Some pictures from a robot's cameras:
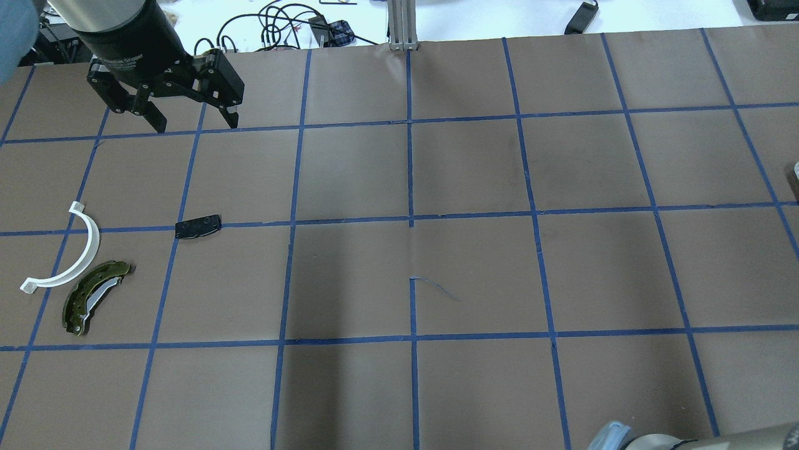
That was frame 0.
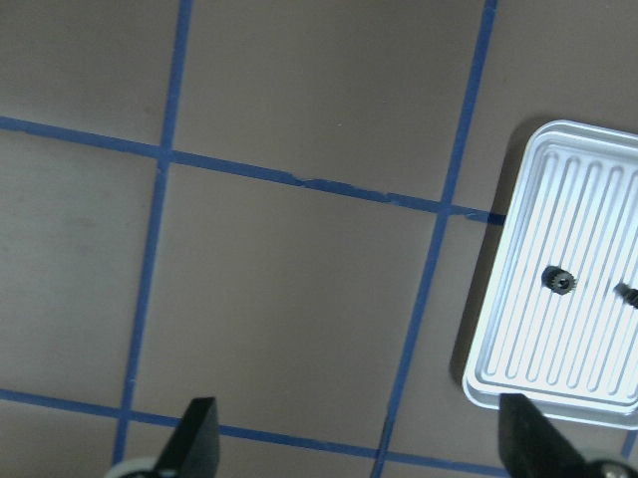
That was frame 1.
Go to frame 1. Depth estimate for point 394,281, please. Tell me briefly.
The z-distance from the camera to point 394,281 is 0.410 m.
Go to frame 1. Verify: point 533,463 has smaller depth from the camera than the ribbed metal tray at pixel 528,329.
yes
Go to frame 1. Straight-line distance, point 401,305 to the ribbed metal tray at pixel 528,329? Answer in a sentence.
A string stretched from point 401,305 to the ribbed metal tray at pixel 528,329 would measure 0.119 m.
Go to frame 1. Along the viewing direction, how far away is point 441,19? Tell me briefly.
The camera is separated from point 441,19 by 0.370 m.
